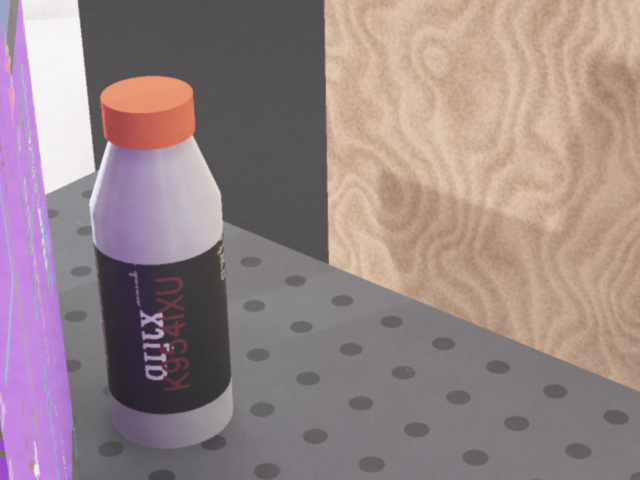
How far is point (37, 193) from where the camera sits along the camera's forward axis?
1.385 feet

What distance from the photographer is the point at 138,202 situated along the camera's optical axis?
1.563 feet

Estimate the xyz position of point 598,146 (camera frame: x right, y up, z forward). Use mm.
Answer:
(142, 48, 747)

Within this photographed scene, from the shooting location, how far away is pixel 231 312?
1.969 feet

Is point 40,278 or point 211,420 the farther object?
point 211,420

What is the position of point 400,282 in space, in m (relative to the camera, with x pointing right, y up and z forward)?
(0.049, -0.026, 0.882)

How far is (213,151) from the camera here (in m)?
1.765

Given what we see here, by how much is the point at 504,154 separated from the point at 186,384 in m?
0.331

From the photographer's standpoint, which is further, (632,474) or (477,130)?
(477,130)

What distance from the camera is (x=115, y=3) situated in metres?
1.779

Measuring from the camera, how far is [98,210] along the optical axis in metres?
0.486

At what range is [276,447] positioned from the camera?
520 mm

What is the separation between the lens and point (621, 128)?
28.88 inches

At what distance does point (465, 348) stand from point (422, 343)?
0.017 metres

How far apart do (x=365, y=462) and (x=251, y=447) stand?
0.136 ft

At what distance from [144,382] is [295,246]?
122.7cm

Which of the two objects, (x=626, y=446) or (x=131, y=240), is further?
(x=626, y=446)
